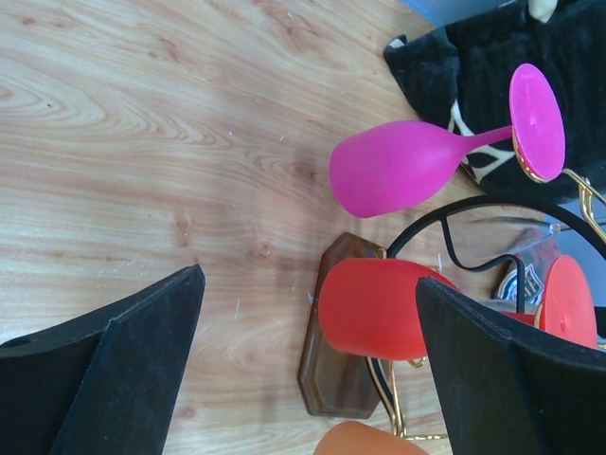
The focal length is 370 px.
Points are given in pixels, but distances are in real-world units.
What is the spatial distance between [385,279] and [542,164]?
12.9 centimetres

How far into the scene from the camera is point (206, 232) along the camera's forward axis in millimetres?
370

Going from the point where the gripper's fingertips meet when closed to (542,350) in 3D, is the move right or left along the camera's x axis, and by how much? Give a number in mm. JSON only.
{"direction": "right", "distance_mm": 47}

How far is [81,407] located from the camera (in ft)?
0.236

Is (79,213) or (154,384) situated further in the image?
(79,213)

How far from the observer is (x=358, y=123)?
507mm

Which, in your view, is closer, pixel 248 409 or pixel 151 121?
pixel 151 121

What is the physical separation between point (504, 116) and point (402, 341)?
14.84 inches

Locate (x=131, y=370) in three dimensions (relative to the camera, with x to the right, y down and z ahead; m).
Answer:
(-0.044, 0.035, 0.092)

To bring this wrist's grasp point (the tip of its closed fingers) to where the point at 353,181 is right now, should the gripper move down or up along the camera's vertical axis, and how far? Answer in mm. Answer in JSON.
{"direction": "up", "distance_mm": 62}

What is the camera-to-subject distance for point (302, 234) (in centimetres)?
43.7

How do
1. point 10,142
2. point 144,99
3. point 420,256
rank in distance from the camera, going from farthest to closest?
1. point 420,256
2. point 144,99
3. point 10,142

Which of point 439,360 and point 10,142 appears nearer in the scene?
point 439,360

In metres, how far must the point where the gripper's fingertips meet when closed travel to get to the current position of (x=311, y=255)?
0.291

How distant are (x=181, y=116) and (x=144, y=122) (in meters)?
0.037

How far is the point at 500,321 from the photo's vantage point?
0.304ft

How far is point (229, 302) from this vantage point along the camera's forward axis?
376 millimetres

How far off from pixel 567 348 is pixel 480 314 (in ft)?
0.077

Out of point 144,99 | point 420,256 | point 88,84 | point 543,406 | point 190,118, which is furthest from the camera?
point 420,256

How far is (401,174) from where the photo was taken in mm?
300

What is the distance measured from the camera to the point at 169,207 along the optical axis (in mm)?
351

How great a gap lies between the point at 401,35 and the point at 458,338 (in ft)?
1.876

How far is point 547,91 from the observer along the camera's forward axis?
0.248 meters

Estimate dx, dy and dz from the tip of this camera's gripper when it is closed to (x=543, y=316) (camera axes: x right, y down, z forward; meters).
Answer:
(0.116, 0.023, 0.031)

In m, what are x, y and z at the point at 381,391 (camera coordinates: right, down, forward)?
(0.079, 0.174, 0.400)

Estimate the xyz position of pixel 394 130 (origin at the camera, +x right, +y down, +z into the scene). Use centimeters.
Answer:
(7.0, -8.3, 30.4)

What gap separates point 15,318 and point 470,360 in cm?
32.2
